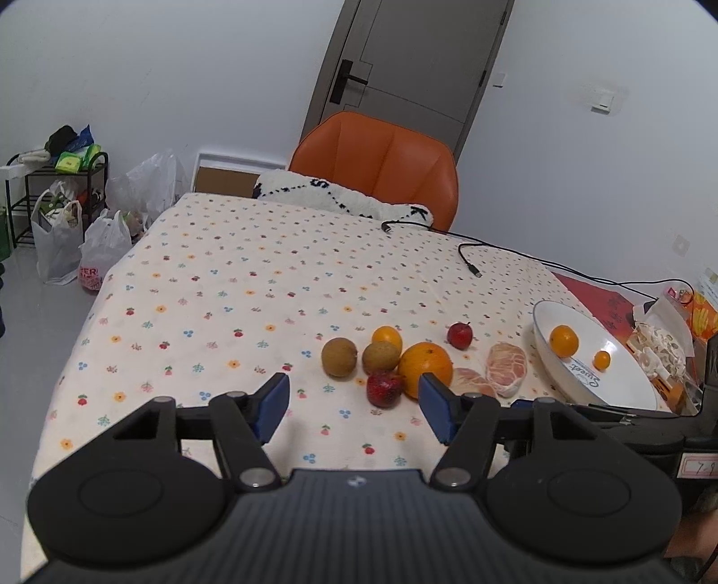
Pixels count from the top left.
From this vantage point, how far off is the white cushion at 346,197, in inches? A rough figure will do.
~34 in
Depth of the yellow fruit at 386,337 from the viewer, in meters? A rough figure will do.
~0.26 m
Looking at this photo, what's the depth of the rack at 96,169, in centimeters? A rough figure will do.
~114 cm
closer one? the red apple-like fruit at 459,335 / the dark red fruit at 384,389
The dark red fruit
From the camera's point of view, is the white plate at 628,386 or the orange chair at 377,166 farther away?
The orange chair
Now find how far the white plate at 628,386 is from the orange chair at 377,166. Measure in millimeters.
~851 mm
